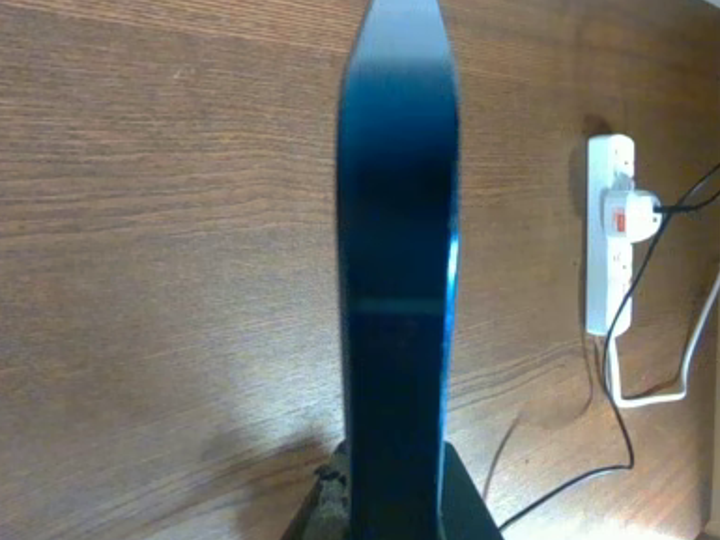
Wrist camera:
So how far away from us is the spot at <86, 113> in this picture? 29.7 centimeters
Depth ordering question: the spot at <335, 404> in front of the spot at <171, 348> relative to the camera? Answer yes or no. no
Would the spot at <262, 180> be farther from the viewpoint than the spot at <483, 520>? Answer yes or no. yes
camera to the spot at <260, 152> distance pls 35.8 centimeters
